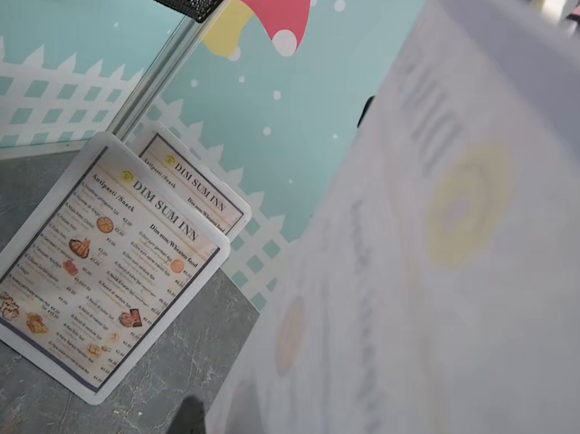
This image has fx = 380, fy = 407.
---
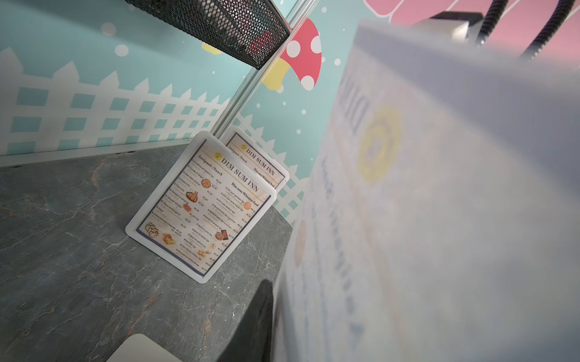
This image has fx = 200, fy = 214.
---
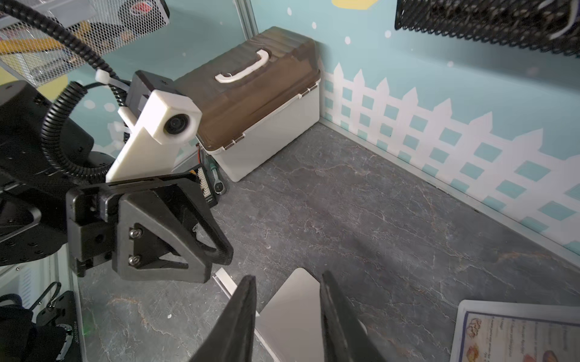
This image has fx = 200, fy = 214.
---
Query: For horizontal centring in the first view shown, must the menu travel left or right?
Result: right
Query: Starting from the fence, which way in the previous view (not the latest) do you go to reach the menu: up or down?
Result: down
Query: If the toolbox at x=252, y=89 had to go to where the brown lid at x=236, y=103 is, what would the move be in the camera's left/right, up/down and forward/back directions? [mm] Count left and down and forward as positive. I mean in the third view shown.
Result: 31, 30, -9
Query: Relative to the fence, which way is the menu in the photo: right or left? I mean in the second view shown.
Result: right
